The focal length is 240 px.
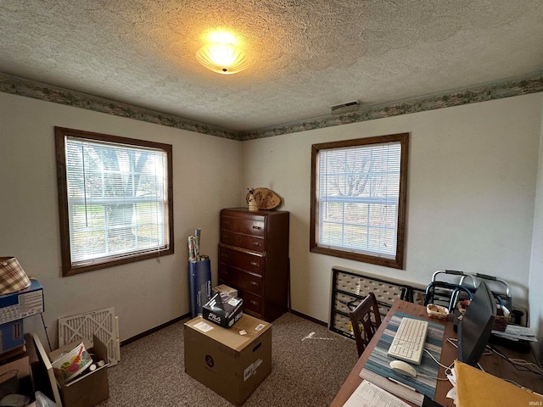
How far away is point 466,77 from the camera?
5.95ft

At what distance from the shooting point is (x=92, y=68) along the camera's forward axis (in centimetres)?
170

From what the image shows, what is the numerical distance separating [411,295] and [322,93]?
6.76 feet

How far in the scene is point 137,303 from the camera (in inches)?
103

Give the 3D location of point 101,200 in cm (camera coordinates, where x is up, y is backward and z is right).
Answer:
(3, -236, -167)

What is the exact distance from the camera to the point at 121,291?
249cm

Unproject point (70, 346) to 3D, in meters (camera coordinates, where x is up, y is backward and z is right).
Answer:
(-1.21, -2.04, -1.71)

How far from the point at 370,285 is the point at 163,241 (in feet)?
7.84

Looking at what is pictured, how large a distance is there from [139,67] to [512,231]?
305 centimetres

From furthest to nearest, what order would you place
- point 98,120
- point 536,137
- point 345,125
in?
point 345,125 > point 98,120 > point 536,137

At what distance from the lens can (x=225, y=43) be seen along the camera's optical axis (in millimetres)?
1354

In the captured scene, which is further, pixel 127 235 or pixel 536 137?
pixel 127 235

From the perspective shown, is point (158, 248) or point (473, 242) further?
point (158, 248)

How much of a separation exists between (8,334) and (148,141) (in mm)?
1917

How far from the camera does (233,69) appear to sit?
57.1 inches

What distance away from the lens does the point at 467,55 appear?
151 cm

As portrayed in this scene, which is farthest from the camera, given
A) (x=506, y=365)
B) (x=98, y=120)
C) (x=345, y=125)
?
(x=345, y=125)

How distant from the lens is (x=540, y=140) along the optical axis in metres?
1.76

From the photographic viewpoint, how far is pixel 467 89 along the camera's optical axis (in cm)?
201

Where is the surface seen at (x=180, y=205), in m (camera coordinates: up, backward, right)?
(-0.03, -2.97, -1.13)

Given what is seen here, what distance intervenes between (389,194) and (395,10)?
169cm

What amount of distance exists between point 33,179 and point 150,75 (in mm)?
1295
